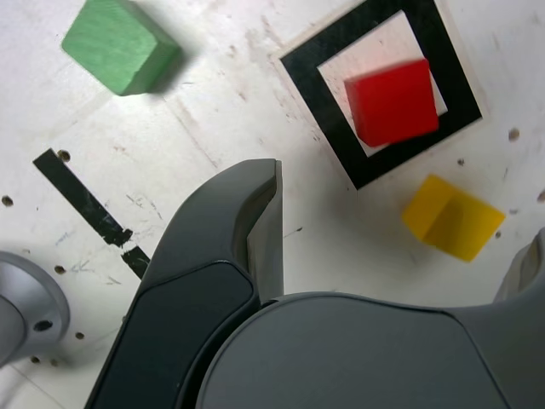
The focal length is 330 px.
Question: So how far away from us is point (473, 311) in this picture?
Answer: 58 mm

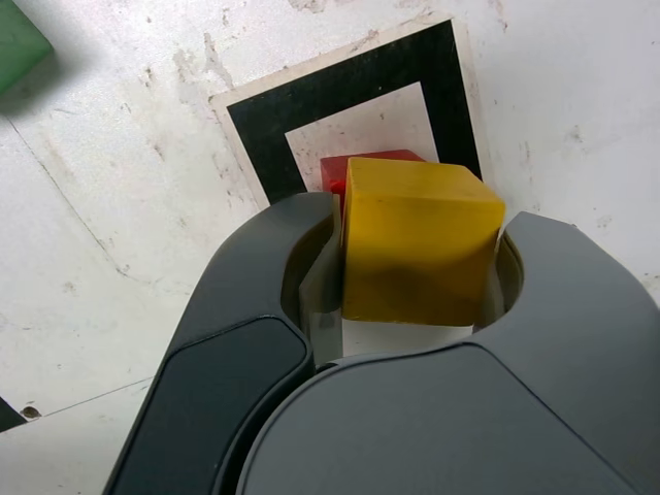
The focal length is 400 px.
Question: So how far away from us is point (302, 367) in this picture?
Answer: 66 mm

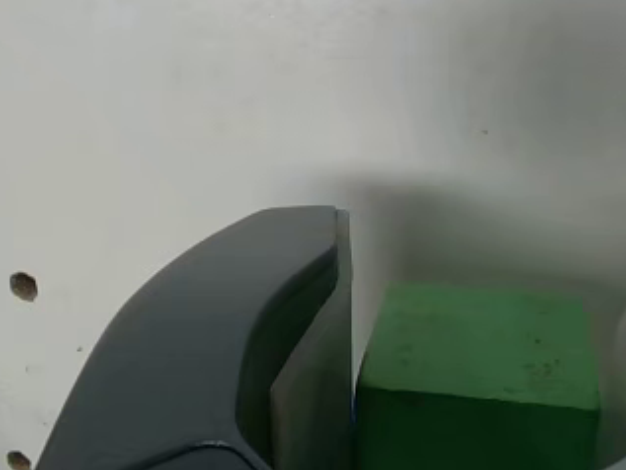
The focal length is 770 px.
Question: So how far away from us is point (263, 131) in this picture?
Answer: 182 mm

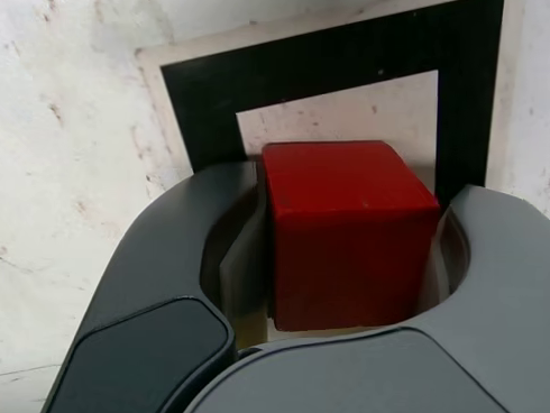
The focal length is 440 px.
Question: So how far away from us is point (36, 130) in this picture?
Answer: 131 mm

